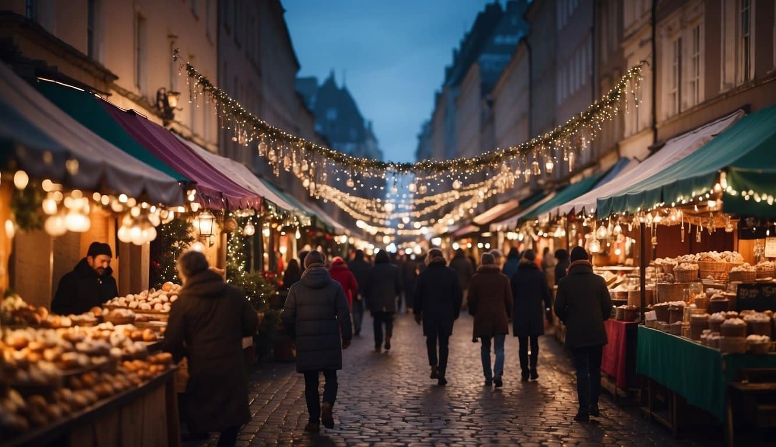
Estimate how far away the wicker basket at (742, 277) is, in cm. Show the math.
Edges: (728, 276), (756, 276)
Physical size ≈ 35.2 cm
Apparent size = 756 - 728 = 28 px
Focal length ≈ 940 px
Distance from the camera = focal length · physical size / apparent size = 940 · 35.2 / 28 = 1181.7 cm
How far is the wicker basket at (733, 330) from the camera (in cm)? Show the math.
Edges: (720, 330), (746, 330)
Physical size ≈ 26.2 cm
Apparent size = 746 - 720 = 26 px
Distance from the camera = focal length · physical size / apparent size = 940 · 26.2 / 26 = 947.2 cm
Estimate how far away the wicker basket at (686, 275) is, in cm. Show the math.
Edges: (674, 275), (698, 275)
Physical size ≈ 33.2 cm
Apparent size = 698 - 674 = 24 px
Distance from the camera = focal length · physical size / apparent size = 940 · 33.2 / 24 = 1300.3 cm
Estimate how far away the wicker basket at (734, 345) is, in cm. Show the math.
Edges: (719, 345), (746, 345)
Physical size ≈ 26.7 cm
Apparent size = 746 - 719 = 27 px
Distance from the camera = focal length · physical size / apparent size = 940 · 26.7 / 27 = 929.6 cm
